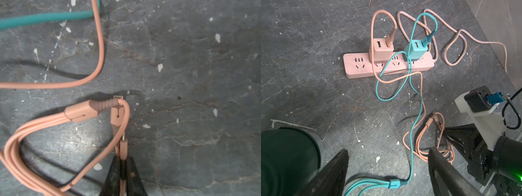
- vertical fingertip jog to the dark green meat grinder at pixel x=274, y=152 in wrist frame: Up 0.2 centimetres.
- gripper lateral delta to the dark green meat grinder at pixel x=274, y=152: Left 9.9 centimetres.
